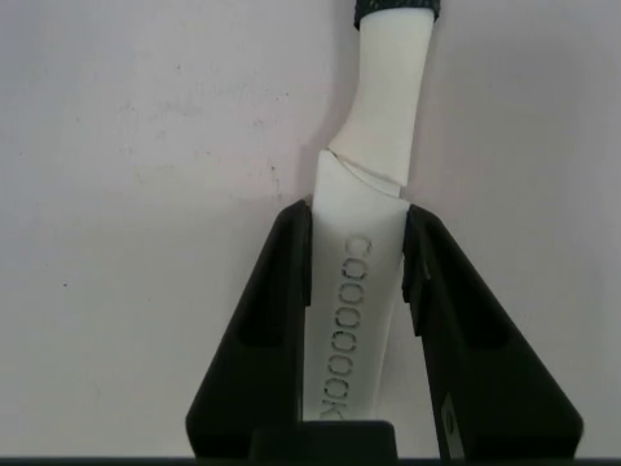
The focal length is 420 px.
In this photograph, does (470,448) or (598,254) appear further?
(598,254)

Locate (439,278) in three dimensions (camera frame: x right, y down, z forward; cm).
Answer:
(2.8, 1.0, 9.1)

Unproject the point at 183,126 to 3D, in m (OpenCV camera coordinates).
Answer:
(-0.034, -0.029, 0.116)

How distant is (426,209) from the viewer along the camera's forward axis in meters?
0.119

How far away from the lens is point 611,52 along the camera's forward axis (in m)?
0.114

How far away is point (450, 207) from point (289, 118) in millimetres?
51

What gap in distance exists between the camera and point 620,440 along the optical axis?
0.131 meters

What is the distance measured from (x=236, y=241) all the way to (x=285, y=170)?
0.079ft

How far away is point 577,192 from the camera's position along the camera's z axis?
4.68 inches

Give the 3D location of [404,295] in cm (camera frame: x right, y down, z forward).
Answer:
(2.5, 1.7, 11.3)

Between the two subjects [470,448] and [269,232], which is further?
[269,232]

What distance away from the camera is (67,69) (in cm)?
11.4

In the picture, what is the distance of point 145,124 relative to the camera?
0.380ft

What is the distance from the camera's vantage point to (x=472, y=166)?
0.117 meters

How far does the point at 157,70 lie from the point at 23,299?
0.074m

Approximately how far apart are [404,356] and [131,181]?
0.093 meters

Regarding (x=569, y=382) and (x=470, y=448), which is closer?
(x=470, y=448)

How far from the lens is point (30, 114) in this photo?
0.115 meters

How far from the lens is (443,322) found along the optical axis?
84mm

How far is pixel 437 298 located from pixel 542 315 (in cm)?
5.7

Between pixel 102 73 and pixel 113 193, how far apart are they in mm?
32
